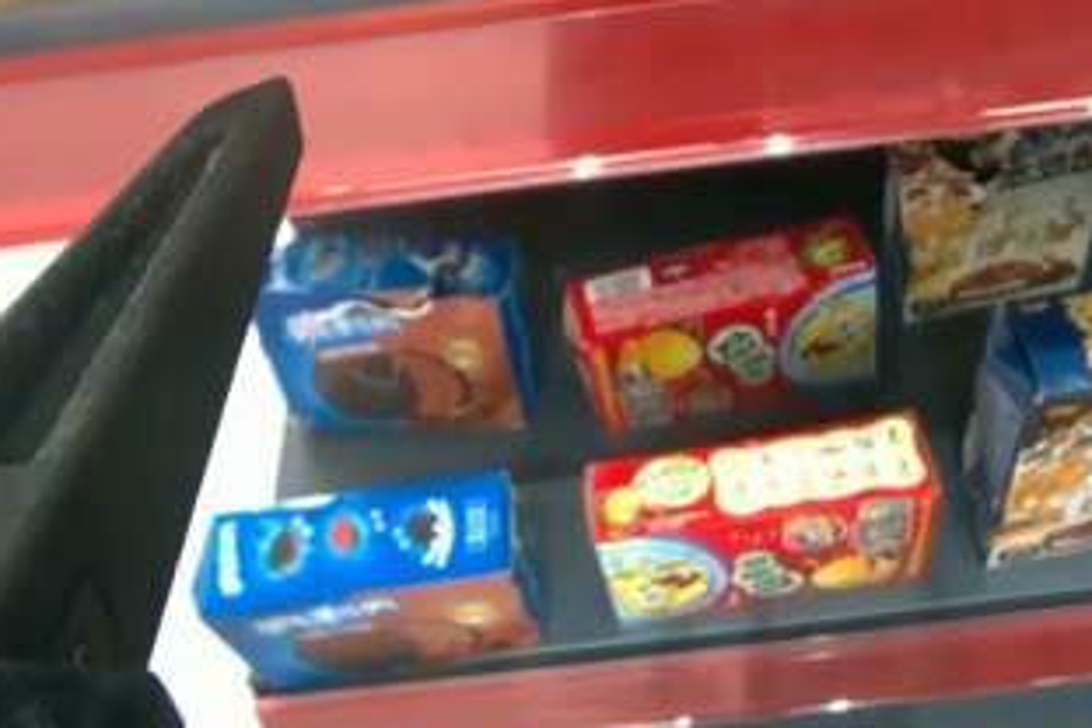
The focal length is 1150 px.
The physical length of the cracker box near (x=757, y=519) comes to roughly 14.1 cm.
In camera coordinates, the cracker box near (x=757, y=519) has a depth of 46.4 cm.
